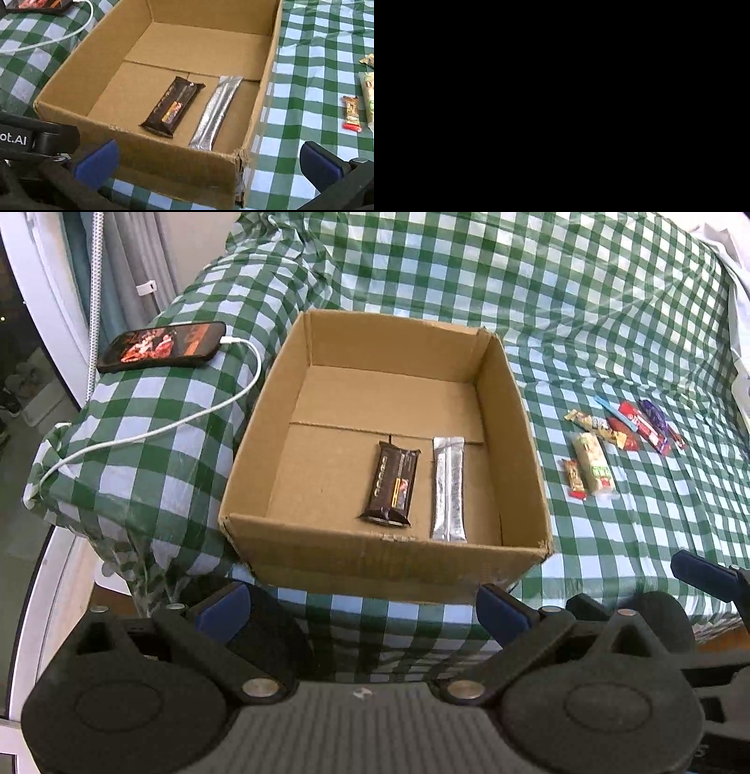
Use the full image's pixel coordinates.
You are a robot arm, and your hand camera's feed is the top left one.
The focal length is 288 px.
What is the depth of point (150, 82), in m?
0.49
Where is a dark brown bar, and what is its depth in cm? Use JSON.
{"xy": [172, 112], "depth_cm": 41.6}
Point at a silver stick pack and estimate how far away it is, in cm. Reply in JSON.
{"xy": [216, 112], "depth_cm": 41.4}
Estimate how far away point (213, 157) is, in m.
0.27
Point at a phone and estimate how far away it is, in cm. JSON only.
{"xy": [45, 0], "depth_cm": 46.0}
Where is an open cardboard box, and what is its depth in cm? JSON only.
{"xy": [173, 173], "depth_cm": 31.8}
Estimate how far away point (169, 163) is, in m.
0.30
